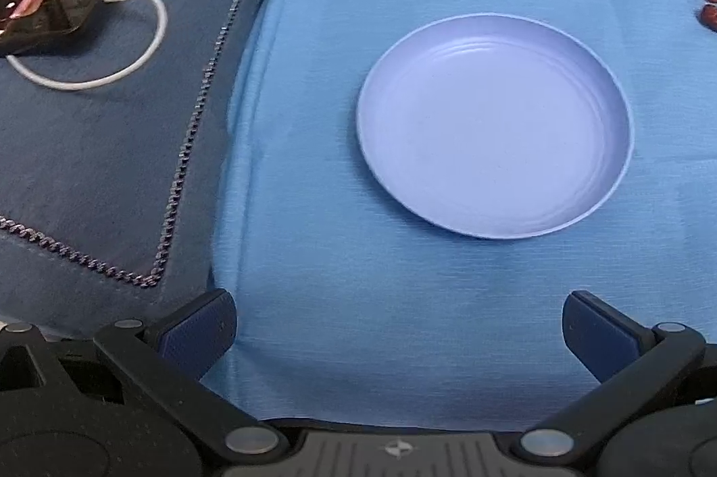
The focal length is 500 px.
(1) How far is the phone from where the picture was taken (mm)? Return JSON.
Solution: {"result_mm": 240}
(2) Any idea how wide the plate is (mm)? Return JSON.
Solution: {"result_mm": 198}
